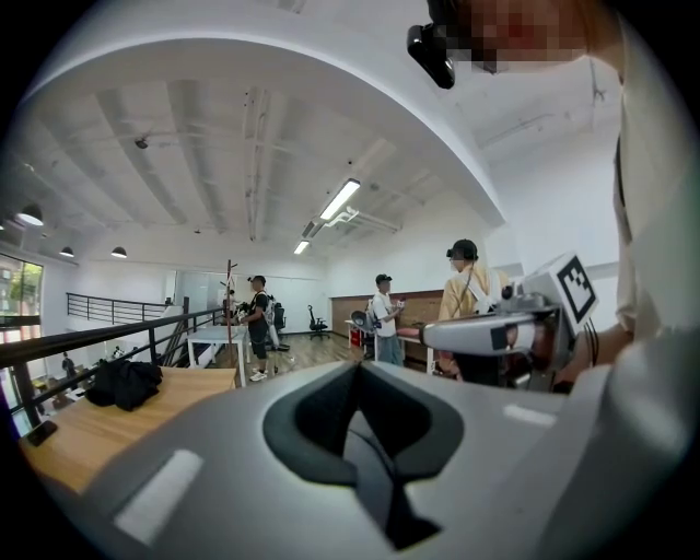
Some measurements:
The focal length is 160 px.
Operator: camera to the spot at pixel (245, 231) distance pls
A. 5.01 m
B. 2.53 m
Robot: A. 5.01 m
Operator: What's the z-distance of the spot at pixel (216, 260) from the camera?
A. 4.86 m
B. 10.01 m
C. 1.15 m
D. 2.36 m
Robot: A. 4.86 m
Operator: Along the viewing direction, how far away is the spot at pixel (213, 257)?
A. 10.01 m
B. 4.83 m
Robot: B. 4.83 m
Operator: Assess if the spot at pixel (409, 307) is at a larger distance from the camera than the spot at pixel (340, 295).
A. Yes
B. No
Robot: B. No
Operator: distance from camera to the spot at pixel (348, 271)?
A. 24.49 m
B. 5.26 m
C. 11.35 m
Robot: B. 5.26 m
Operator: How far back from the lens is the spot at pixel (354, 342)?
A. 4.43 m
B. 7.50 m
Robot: A. 4.43 m
